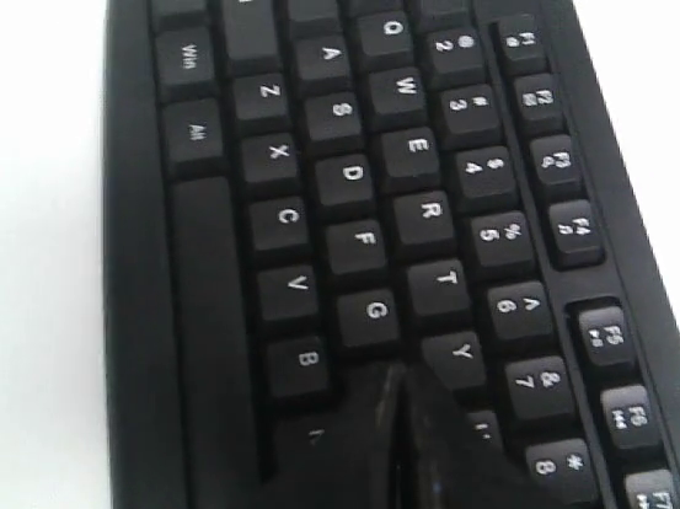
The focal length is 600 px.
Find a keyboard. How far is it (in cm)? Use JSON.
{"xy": [358, 185], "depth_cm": 16.2}
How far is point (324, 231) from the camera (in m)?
0.158
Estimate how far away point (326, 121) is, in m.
0.167
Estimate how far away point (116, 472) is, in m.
0.150
